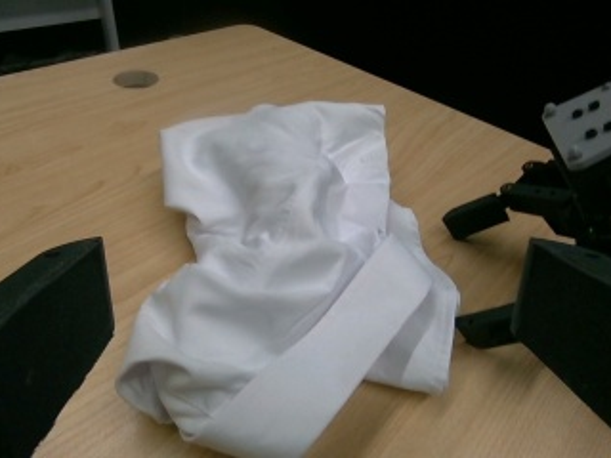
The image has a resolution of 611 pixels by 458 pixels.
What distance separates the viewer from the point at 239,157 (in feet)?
0.860

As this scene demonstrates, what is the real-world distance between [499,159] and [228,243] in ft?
1.049

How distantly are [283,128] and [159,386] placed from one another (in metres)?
0.171

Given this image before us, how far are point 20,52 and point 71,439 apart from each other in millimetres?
2127

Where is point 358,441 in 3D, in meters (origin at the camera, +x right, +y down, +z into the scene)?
(0.025, 0.103, 0.203)

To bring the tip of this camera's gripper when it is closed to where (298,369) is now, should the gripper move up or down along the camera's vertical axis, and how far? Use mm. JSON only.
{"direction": "down", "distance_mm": 55}

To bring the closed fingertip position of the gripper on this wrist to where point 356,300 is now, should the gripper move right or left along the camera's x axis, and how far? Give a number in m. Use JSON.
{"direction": "right", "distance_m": 0.026}

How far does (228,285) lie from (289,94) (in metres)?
0.331

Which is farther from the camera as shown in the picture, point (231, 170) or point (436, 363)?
point (231, 170)

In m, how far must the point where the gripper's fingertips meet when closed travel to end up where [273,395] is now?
0.089

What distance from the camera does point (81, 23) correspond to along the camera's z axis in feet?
5.808

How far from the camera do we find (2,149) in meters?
0.325

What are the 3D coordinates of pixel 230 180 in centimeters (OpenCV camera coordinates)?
(-5.0, -3.2, 26.8)

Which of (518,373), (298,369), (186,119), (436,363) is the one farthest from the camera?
(186,119)

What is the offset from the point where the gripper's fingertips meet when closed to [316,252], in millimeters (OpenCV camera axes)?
(5, 5, 101)

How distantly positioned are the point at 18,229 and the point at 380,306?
0.791ft

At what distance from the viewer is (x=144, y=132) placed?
37.3 centimetres

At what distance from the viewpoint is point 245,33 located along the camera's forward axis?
24.02 inches

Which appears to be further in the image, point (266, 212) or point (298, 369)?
point (266, 212)

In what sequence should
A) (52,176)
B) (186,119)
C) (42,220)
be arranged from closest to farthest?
(42,220) < (52,176) < (186,119)

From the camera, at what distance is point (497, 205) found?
0.302 metres

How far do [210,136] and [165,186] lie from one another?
51 millimetres

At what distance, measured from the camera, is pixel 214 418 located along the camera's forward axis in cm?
16.8

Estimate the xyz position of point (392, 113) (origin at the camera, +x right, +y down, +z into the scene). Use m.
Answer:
(0.096, -0.130, 0.475)

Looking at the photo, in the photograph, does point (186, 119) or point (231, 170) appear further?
point (186, 119)

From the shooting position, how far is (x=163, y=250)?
272 mm

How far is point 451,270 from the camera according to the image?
30.2 centimetres
